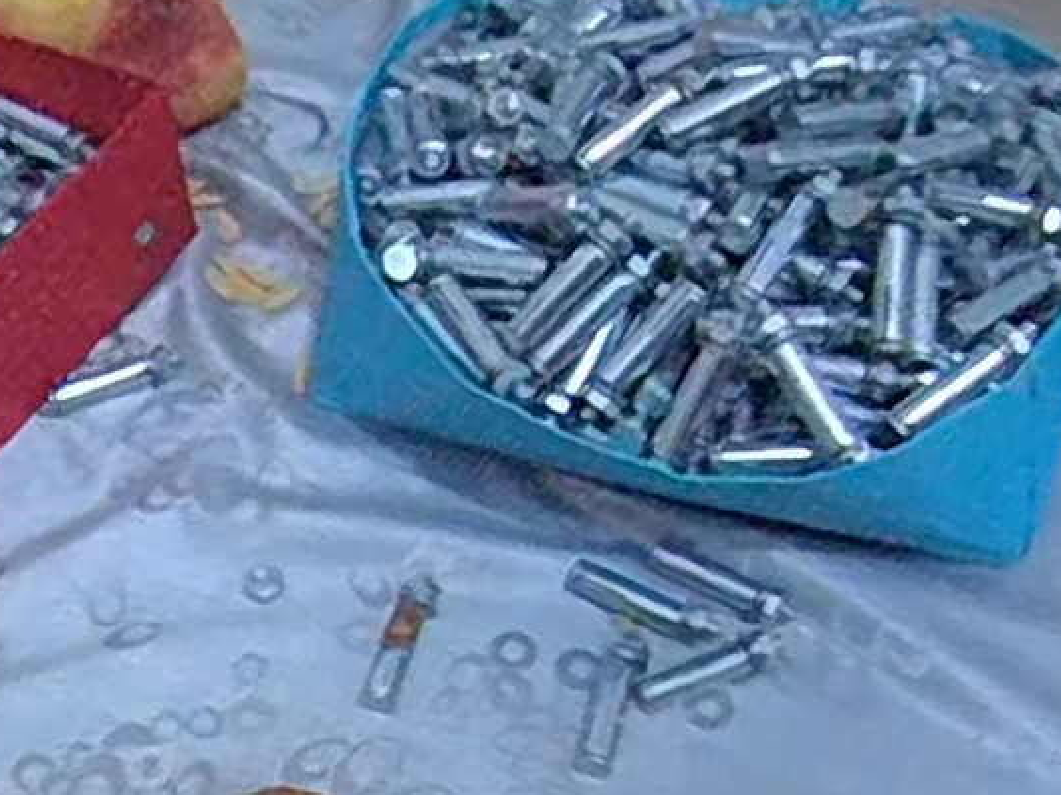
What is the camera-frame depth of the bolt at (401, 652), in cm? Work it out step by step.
Edge pixels: (427, 577), (372, 710)
Physical size across the line of sight ~ 5.0 cm
Apparent size = sqrt((427 - 372)**2 + (710 - 577)**2) = 144 px
Focal length ~ 1410 px
Depth = focal length * physical size / apparent size = 1410 * 5.0 / 144 = 49.0 cm
